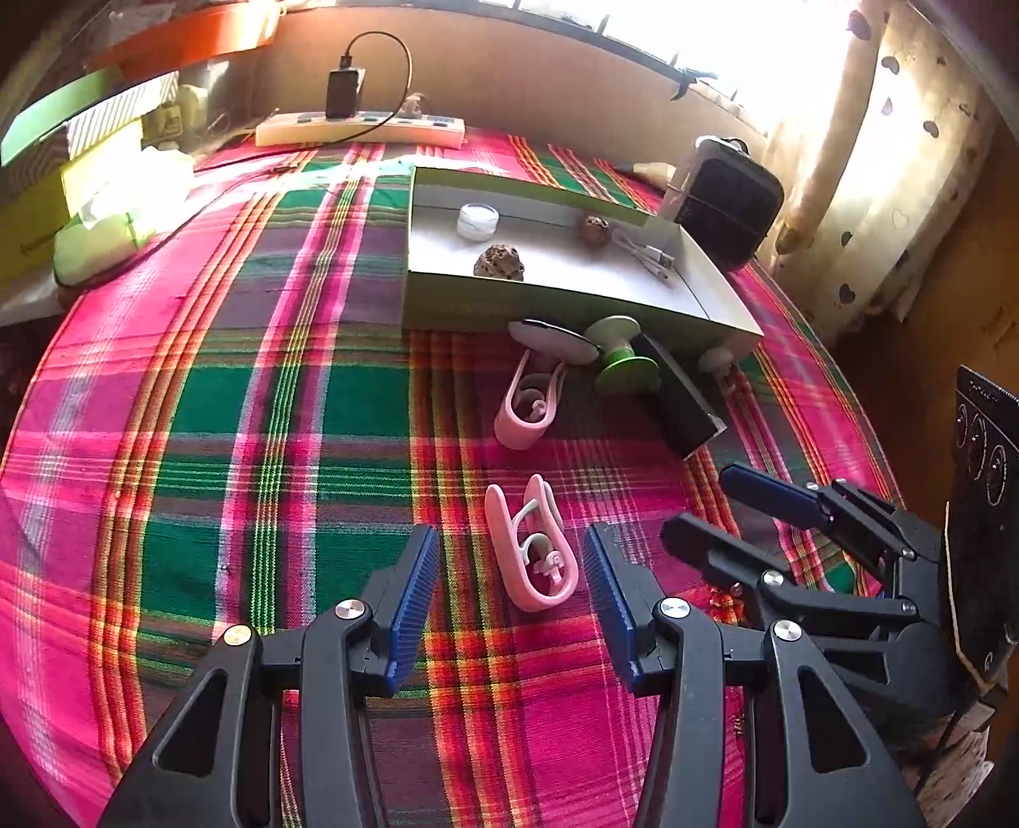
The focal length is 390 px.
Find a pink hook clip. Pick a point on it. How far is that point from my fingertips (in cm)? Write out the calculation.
Where the fingertips would meet: pixel (508, 535), depth ≈ 13.1 cm
Pink hook clip: pixel (542, 550), depth ≈ 13.2 cm
Forward = object depth - fingertip depth = 13.2 - 13.1 = 0.1 cm
Right of the fingertips ≈ 1.2 cm
Down from the fingertips ≈ 0.6 cm
Straight-line distance = √(forward² + right² + down²) = √(0.1² + 1.2² + 0.6²) = 1.3 cm
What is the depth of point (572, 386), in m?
0.198
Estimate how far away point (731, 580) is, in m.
0.111
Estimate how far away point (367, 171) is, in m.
0.286
